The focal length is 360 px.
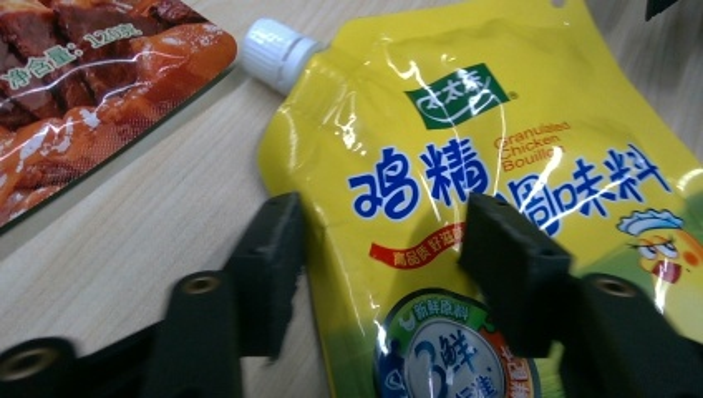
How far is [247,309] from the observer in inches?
2.68

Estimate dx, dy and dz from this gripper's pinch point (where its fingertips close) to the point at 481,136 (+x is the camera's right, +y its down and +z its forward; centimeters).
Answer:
(3.3, -2.8, 0.3)

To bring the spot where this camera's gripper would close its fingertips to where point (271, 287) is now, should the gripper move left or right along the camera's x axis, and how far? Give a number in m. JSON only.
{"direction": "left", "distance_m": 0.025}

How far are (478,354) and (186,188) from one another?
9.5 centimetres

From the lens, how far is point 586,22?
0.15 meters

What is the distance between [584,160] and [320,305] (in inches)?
3.74

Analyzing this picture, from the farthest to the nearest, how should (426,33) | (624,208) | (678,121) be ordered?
(678,121) > (426,33) > (624,208)

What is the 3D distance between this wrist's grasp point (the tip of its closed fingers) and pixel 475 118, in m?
0.05

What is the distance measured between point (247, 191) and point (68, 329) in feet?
0.19

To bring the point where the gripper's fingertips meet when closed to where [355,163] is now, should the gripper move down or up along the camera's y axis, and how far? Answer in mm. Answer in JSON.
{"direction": "up", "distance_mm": 18}

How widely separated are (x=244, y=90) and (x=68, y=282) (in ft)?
0.26

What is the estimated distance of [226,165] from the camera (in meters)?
0.12

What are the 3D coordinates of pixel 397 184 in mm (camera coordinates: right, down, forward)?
(13, -4, 103)

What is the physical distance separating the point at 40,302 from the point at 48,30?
0.09m

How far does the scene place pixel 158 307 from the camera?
98 millimetres

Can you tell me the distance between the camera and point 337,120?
10.9 centimetres

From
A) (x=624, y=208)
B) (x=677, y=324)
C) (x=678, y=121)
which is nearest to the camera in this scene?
(x=677, y=324)

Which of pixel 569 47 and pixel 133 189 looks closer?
pixel 133 189

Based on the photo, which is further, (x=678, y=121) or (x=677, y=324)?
(x=678, y=121)

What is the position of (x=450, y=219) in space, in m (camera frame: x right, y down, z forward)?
(0.027, 0.006, 0.100)

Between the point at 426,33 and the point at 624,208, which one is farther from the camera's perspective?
the point at 426,33

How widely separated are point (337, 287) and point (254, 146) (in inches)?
2.29

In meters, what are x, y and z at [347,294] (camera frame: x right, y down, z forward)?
(-0.001, 0.024, 0.090)

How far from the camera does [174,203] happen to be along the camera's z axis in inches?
4.35

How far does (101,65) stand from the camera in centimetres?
11.7

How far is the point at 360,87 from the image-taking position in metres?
0.12

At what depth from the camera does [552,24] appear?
14.9cm
